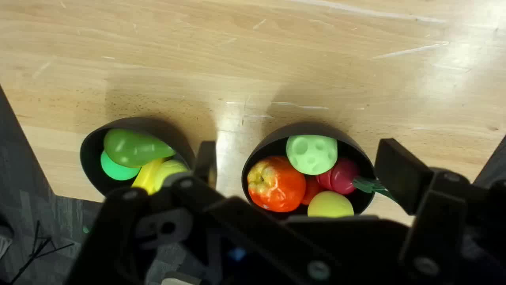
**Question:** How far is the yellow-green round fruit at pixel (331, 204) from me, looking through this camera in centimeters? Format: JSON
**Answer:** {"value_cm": 37.2}

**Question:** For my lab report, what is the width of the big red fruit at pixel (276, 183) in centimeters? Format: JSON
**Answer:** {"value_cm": 7.9}

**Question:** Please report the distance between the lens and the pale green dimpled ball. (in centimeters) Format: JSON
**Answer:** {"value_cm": 35.5}

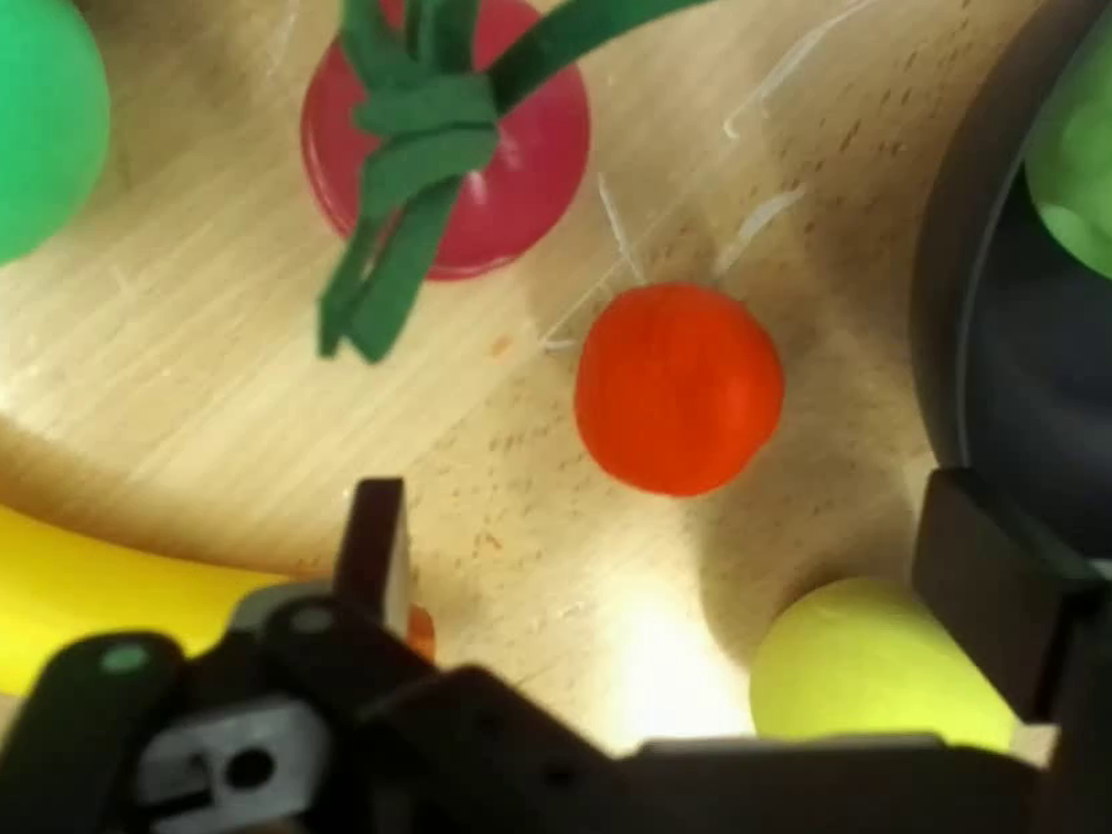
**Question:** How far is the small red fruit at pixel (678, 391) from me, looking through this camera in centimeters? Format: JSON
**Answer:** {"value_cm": 17.5}

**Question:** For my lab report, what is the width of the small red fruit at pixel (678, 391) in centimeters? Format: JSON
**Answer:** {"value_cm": 3.9}

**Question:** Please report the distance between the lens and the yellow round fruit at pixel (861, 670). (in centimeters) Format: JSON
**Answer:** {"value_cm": 21.9}

